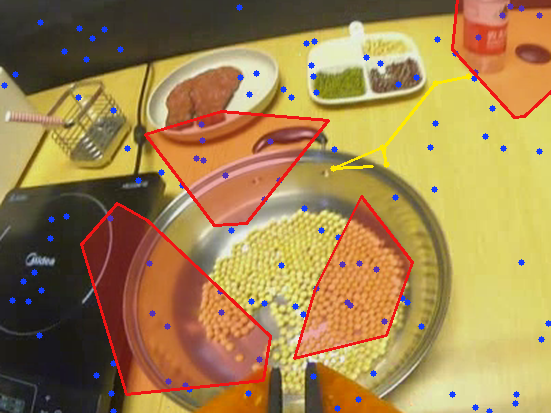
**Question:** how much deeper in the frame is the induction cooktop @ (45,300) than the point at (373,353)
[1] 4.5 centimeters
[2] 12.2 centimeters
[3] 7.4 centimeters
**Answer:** 3

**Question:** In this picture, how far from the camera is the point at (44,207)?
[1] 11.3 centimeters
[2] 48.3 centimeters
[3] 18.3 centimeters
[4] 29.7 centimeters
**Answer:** 2

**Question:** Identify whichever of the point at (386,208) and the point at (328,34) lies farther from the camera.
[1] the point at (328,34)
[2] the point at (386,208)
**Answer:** 1

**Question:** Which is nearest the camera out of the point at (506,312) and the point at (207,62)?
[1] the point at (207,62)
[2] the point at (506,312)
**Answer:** 2

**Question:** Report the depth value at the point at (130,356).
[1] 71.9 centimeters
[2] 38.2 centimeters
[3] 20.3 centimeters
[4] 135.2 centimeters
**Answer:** 2

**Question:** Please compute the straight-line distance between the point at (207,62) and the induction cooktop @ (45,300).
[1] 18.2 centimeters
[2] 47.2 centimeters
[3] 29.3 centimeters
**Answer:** 2

